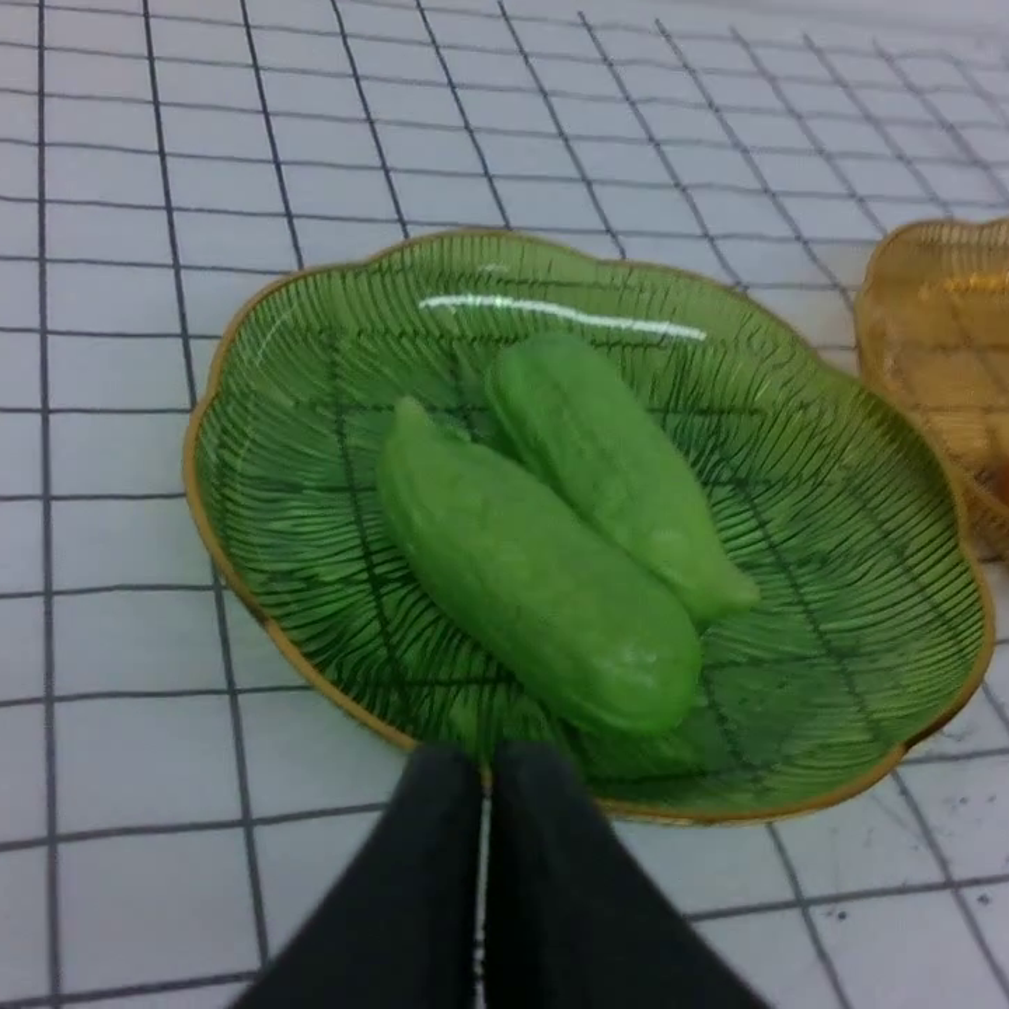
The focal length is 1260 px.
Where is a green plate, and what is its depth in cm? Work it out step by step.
Pixel: (841, 674)
Endpoints: (202, 400), (991, 649)
Size in the image = √((991 − 202)² + (649 − 400)²) = 827 px
Physical size ≈ 24.2 cm
Distance = focal length × physical size ÷ size in the image = 1260 × 24.2 ÷ 827 = 36.9 cm
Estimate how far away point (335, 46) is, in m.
0.620
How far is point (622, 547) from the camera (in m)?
0.371
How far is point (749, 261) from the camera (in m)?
0.565
